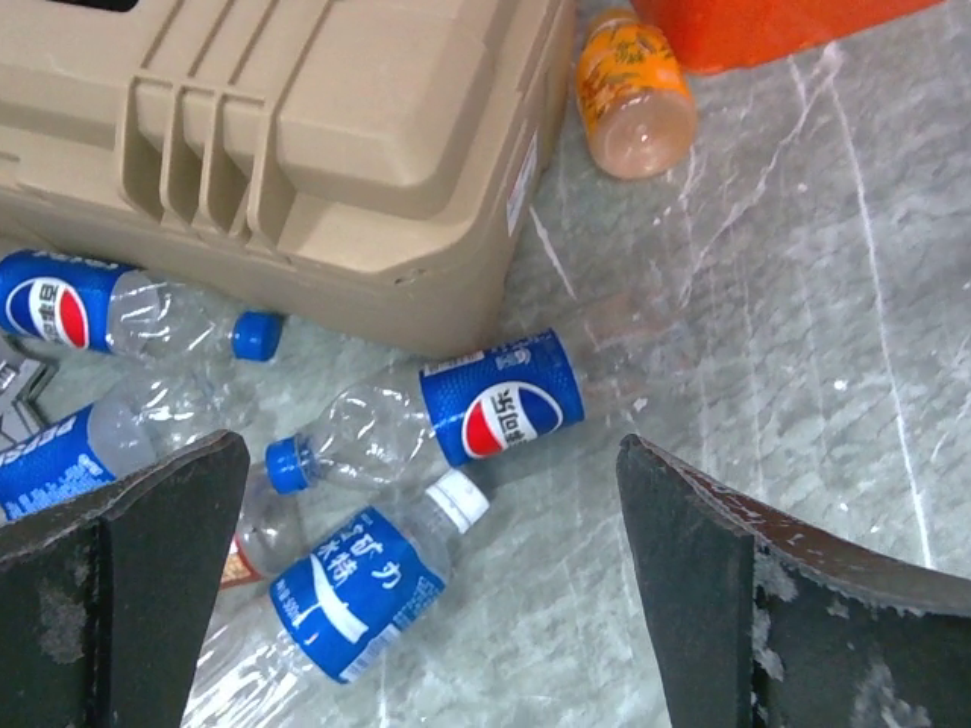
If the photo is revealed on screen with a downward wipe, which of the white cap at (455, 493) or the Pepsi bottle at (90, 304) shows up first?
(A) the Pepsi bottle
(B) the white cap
A
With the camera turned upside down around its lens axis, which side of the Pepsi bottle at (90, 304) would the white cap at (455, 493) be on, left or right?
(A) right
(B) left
B
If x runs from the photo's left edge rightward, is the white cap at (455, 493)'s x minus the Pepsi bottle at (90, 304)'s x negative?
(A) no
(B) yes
A
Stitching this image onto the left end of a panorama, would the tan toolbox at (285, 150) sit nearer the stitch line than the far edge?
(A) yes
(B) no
B
